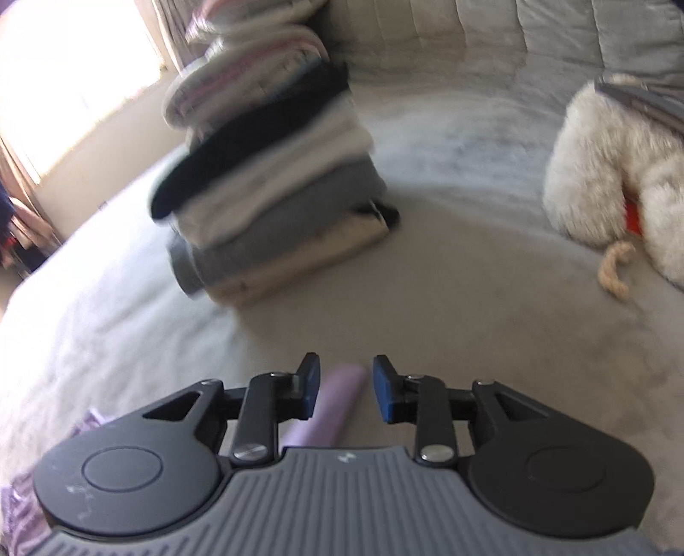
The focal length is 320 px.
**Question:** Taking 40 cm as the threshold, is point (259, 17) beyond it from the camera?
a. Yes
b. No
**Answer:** a

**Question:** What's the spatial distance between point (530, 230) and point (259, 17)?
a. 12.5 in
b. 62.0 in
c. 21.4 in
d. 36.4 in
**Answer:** d

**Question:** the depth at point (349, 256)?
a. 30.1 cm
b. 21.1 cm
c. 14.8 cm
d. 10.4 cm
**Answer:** a

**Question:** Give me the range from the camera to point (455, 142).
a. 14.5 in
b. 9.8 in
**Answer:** a

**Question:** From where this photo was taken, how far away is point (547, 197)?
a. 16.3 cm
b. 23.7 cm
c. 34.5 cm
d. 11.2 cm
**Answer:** b

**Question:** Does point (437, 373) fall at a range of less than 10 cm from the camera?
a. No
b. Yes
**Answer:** a

